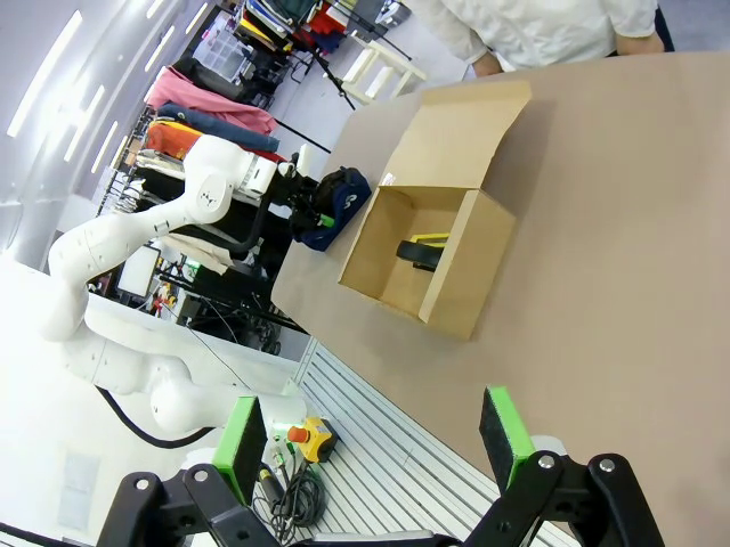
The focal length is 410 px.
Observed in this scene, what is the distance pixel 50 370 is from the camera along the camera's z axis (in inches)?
56.16

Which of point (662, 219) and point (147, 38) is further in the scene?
point (147, 38)

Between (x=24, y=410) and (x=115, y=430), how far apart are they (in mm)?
477

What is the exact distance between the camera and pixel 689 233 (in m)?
0.33

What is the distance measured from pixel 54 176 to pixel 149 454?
400.9 centimetres

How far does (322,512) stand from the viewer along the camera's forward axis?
0.85 m

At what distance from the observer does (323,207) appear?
0.88 m

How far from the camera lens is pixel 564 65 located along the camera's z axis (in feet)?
1.77

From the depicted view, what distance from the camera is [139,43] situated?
4622mm

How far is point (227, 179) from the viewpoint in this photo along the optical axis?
77.5 centimetres

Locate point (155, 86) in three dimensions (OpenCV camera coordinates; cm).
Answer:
(-108.2, -101.8, 177.1)

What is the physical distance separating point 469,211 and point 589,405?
10.56 inches

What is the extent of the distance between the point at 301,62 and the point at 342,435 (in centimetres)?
624.2

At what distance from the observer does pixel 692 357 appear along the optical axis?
11.72 inches

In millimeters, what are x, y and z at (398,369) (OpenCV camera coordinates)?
(51, 133, 626)

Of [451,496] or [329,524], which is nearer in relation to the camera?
[451,496]

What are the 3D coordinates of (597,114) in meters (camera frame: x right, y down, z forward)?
(0.316, -0.230, 0.470)

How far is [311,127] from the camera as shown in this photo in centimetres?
426.6

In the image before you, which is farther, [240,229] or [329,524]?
[240,229]

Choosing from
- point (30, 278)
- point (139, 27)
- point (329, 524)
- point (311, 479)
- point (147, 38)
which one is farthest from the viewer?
point (147, 38)

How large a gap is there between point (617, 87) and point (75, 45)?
159.55 inches

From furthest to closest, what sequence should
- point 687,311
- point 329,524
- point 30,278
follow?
1. point 30,278
2. point 329,524
3. point 687,311

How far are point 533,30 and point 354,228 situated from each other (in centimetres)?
54.6
